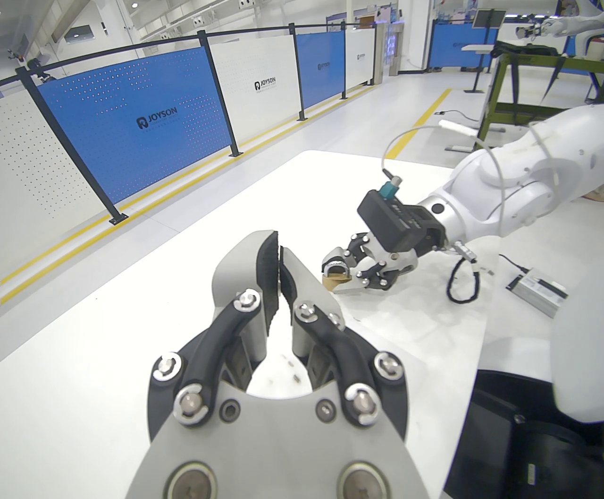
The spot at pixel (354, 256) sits 0.34 m from the camera.
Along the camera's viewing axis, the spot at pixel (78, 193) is 1.62 m out.
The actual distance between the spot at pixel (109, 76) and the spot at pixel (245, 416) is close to 2.36 m.
